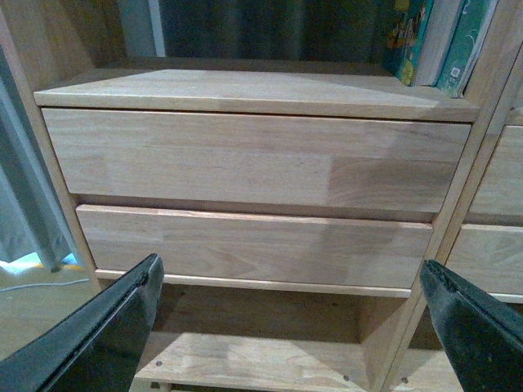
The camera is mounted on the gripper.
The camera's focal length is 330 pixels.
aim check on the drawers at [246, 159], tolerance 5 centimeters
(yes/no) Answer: No
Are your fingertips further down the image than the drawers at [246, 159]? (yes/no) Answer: Yes.
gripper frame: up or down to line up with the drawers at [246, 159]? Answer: You'd move down.
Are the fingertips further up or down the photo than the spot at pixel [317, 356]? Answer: In the photo, the fingertips appear further up.
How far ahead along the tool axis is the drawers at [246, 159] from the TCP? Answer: The drawers at [246, 159] is 33 centimeters ahead.
